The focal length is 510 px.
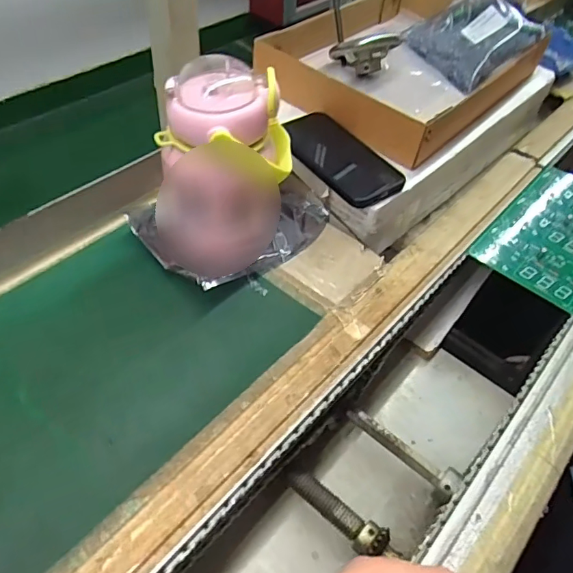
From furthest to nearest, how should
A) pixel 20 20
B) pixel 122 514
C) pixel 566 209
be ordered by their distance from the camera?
pixel 20 20
pixel 566 209
pixel 122 514

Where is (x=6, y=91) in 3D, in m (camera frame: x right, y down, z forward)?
(-0.881, -0.614, 1.611)

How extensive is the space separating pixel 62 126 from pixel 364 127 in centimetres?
144.5

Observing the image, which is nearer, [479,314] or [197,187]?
[197,187]

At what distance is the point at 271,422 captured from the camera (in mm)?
394

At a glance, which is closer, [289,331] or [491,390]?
[289,331]

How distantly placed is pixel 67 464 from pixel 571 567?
0.535 metres

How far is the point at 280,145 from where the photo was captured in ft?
1.571

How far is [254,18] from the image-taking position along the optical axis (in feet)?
7.078

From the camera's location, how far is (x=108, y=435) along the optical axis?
0.381 metres

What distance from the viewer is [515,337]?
3.779ft

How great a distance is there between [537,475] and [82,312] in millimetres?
398

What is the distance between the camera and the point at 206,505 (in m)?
0.353

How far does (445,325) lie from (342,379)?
8.36 inches

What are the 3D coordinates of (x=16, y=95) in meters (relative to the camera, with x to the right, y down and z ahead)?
(-0.863, -0.609, 1.633)

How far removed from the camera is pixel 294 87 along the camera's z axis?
0.605 meters

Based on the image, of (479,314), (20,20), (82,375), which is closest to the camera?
(82,375)

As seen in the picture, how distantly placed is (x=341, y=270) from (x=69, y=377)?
262 millimetres

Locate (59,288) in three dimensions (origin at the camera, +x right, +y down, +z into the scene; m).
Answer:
(-0.209, 0.002, 0.469)

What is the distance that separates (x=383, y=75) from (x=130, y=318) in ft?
1.537

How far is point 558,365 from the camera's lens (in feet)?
1.468

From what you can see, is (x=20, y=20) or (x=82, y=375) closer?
(x=82, y=375)

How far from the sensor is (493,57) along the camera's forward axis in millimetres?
662
